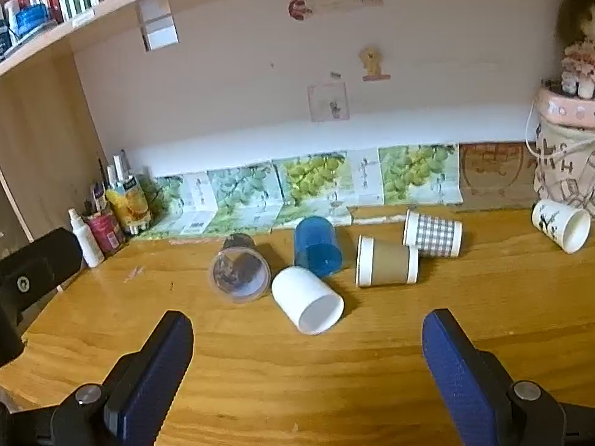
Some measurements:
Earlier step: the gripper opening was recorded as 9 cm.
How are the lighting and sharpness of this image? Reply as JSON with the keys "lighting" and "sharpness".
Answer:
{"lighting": "adequate indoor light", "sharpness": "slightly soft"}
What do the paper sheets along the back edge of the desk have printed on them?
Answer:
Green and yellow leafy pictures
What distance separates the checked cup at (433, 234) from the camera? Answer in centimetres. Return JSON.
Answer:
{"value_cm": 52}
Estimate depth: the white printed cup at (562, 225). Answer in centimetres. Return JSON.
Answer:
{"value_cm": 47}
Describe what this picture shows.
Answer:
Several cups lie on or stand around a wooden desk against a pale wall, with dark gripper fingers reaching in from the bottom of the view.
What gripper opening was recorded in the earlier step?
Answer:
9 cm
